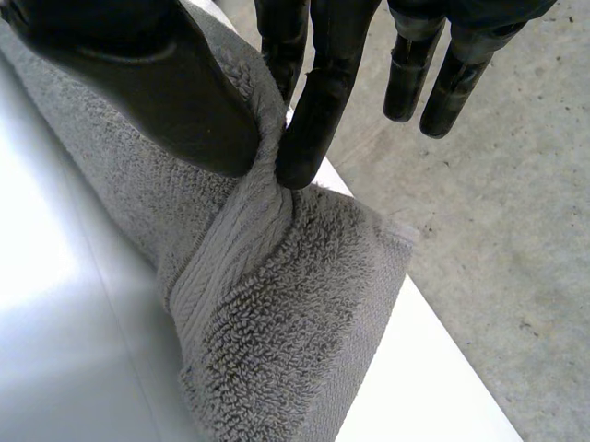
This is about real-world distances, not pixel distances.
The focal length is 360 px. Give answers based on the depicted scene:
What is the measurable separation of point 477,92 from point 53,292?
648 millimetres

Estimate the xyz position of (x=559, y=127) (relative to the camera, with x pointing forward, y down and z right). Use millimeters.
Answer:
(538, -136, 400)

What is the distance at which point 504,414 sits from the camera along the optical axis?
22.12 inches

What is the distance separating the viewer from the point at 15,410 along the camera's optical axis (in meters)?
0.141

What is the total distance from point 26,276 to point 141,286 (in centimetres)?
5.8

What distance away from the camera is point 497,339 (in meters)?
0.572

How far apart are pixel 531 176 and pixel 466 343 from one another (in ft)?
0.944

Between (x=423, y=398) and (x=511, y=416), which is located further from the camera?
(x=511, y=416)

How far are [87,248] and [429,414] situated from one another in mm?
356

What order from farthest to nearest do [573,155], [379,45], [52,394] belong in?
[379,45]
[573,155]
[52,394]

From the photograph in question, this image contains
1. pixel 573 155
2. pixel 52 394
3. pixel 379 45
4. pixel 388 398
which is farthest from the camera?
pixel 379 45

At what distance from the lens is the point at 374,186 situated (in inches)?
27.17

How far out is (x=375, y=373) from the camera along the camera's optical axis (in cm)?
34.6

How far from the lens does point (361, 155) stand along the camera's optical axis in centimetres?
70.6

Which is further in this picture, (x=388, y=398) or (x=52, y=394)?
(x=388, y=398)

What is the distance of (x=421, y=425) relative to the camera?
13.61 inches

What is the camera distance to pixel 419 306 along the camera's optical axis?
58.6 centimetres

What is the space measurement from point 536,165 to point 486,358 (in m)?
0.315

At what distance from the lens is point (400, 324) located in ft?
1.556

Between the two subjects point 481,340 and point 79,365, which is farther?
point 481,340

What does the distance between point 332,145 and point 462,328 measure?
41.2 cm

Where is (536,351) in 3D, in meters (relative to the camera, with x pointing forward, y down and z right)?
(0.544, 0.202, 0.371)

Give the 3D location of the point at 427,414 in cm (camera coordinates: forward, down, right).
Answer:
(36.7, 20.1, 13.8)
